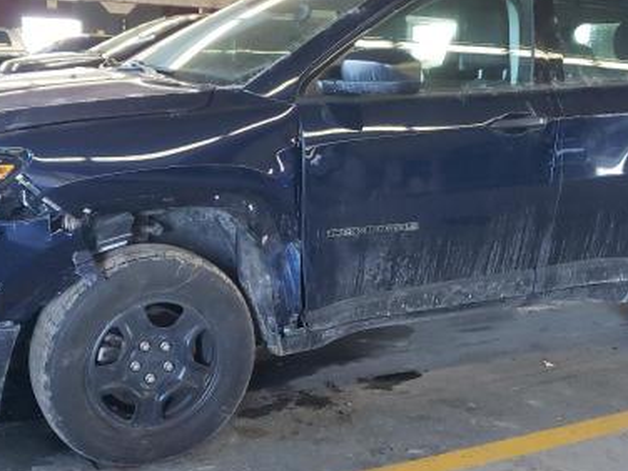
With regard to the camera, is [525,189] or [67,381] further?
[525,189]

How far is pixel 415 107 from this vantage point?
332 cm

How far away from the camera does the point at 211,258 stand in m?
3.18

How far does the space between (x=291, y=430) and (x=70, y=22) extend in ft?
108

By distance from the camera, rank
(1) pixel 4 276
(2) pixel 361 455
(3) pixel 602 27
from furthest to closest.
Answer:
1. (3) pixel 602 27
2. (2) pixel 361 455
3. (1) pixel 4 276

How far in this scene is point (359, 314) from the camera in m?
3.35

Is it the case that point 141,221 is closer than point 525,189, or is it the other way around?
point 141,221

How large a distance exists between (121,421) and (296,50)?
147cm

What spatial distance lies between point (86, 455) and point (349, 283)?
1.12 m

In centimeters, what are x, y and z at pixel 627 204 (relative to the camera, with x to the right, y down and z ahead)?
(140, -14, 391)

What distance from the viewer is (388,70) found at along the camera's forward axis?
319 centimetres

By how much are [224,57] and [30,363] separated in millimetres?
1423

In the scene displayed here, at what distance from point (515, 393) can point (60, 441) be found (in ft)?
6.31

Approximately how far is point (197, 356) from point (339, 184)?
2.65ft

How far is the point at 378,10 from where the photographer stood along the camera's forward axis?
336cm

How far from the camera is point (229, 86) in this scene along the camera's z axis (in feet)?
10.4

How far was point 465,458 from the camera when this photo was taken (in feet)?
10.5

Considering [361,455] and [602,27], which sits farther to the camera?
[602,27]

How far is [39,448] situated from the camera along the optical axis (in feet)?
10.4

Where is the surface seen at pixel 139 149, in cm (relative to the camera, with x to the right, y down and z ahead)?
(-57, -28, 282)

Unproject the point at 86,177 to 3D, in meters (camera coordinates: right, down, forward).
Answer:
(-0.72, -0.18, 2.74)

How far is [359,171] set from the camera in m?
3.17

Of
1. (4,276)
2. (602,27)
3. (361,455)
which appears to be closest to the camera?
(4,276)
